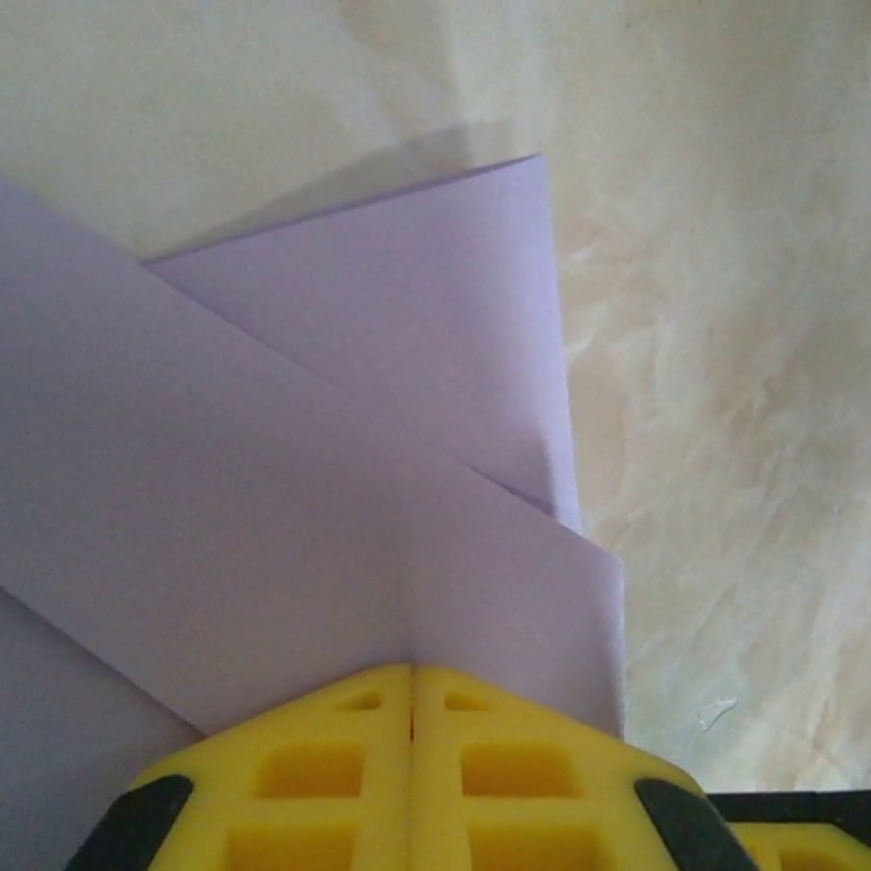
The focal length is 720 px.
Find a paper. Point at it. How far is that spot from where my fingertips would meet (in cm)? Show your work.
Where the fingertips would meet: pixel (411, 702), depth ≈ 9.4 cm
Paper: pixel (213, 516), depth ≈ 7.1 cm
Ahead = object depth - fingertip depth = 7.1 - 9.4 = -2.3 cm
Right of the fingertips ≈ -2.0 cm
Down from the fingertips ≈ -2.7 cm
Distance = √(ahead² + right² + down²) = √((-2.3)² + (-2.0)² + (-2.7)²) = 4.1 cm
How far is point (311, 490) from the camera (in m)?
0.077
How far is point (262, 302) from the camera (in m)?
0.070
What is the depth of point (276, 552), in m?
0.076
